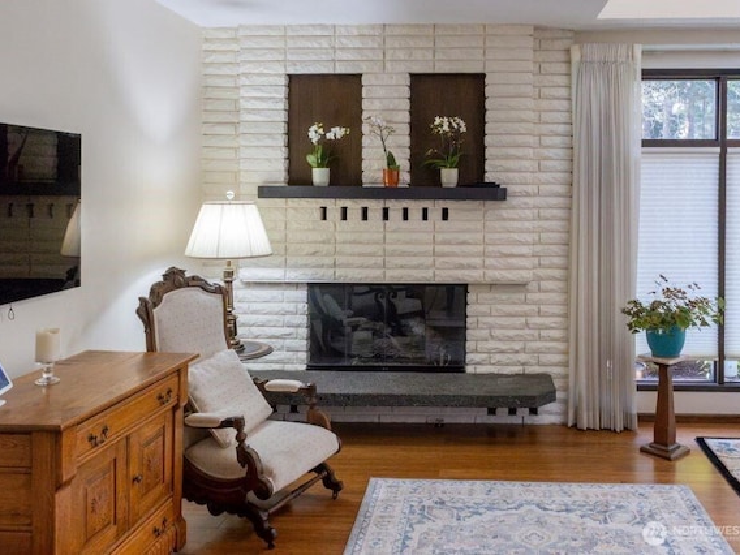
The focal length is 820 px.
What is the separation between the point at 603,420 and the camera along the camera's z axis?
5.39 metres

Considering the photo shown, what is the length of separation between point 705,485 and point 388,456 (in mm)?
1716

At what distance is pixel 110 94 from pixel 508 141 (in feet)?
8.40

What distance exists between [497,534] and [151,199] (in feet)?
8.32

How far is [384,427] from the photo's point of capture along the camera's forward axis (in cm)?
540

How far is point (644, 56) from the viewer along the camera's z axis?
218 inches

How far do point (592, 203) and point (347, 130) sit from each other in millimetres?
1654

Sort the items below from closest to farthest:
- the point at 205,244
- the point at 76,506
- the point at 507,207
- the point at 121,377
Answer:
1. the point at 76,506
2. the point at 121,377
3. the point at 205,244
4. the point at 507,207

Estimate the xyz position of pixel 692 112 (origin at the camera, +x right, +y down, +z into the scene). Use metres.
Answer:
(2.19, -1.12, 5.64)

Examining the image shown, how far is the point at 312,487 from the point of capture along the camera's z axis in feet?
14.1

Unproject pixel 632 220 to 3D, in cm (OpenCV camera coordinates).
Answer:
(169, -37, 534)

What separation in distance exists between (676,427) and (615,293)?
1001 millimetres

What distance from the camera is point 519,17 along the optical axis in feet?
16.8

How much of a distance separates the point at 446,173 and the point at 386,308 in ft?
3.18

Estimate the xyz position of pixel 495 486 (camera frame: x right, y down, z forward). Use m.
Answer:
(0.65, 1.09, 4.29)

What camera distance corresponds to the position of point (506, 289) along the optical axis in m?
5.46

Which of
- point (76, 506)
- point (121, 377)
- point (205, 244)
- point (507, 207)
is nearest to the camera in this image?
point (76, 506)

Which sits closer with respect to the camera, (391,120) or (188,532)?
(188,532)

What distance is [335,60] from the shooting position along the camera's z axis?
5.36 meters

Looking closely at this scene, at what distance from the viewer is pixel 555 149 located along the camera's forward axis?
5.43 meters

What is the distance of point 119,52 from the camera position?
13.5 feet

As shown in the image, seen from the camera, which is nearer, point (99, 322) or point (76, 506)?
point (76, 506)

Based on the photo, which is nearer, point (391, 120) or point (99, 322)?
point (99, 322)
